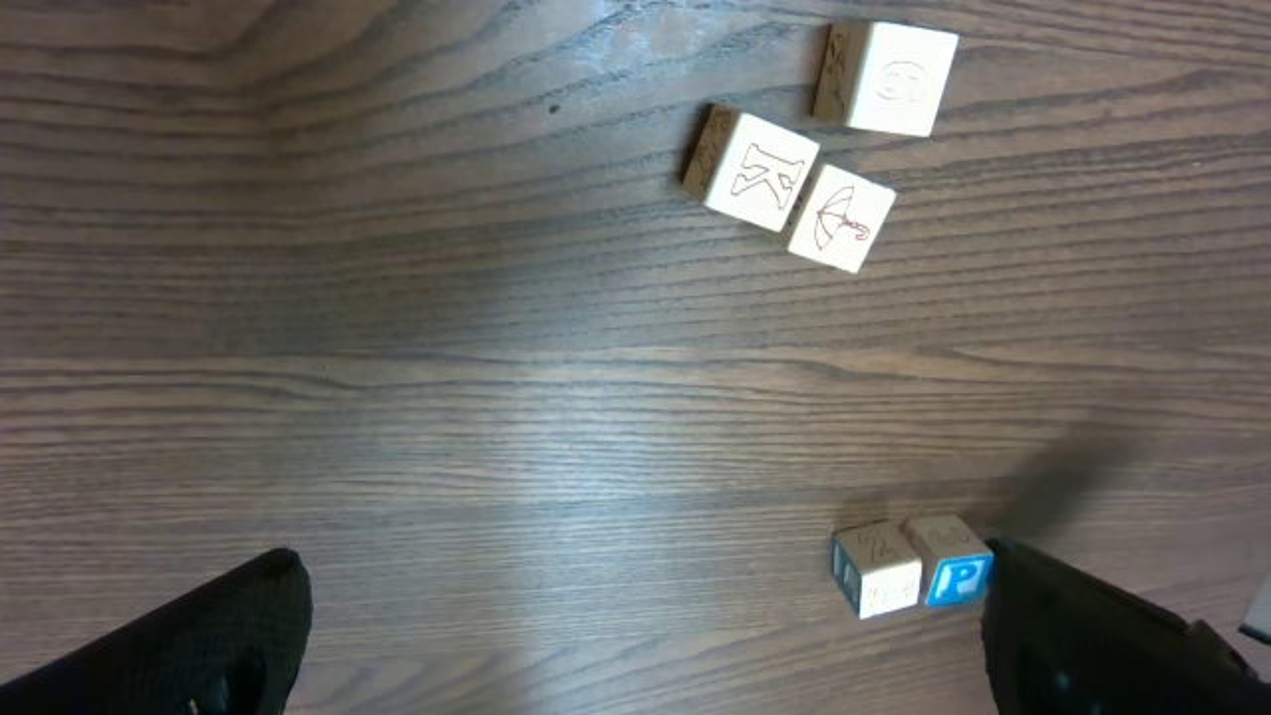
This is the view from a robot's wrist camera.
If the pale block at [747, 171] tows the blue-P block at [960, 578] behind it, which way is the pair heading in the image, right or left?

left

If the image were rotated by two quarter turns, would the blue-P block at [960, 578] sit on the right or left?

left

If both were identical tools, which would look larger to this wrist camera, the pale block at [747, 171] or the blue-P block at [960, 578]?

the pale block

